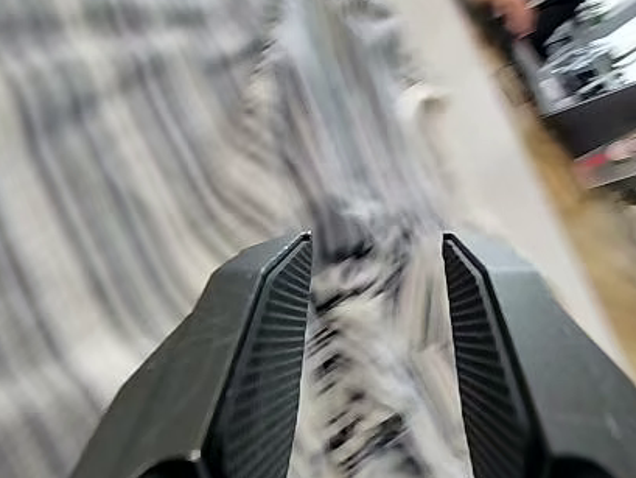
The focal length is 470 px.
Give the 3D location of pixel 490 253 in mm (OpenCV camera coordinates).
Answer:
(30, 3, 79)

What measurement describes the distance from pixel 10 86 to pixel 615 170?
0.786 meters

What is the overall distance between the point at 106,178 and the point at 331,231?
92mm

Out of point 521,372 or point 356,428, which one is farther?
point 356,428

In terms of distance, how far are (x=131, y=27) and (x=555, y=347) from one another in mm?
198

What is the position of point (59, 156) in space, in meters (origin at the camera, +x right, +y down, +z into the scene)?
(-0.077, -0.025, 0.154)

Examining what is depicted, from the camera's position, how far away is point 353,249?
0.721 feet

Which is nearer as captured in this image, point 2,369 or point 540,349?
point 540,349

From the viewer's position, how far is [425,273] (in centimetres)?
25.2

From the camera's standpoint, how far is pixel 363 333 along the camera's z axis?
0.653 ft

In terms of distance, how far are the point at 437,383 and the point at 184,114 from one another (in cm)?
15.9

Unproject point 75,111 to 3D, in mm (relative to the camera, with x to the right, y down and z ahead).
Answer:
(-77, -42, 164)

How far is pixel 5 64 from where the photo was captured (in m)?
0.154

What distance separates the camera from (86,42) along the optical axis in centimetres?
17.8

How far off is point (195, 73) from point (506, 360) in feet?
0.616

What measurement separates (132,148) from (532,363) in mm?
153

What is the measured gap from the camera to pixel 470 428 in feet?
0.249

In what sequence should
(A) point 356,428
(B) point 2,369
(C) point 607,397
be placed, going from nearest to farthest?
1. (C) point 607,397
2. (B) point 2,369
3. (A) point 356,428

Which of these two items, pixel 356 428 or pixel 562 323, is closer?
pixel 562 323

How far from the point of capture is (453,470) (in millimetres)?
198

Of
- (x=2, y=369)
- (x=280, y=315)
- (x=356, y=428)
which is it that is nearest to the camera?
(x=280, y=315)

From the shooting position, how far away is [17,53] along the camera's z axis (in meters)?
0.158

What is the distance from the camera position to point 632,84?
0.638 metres
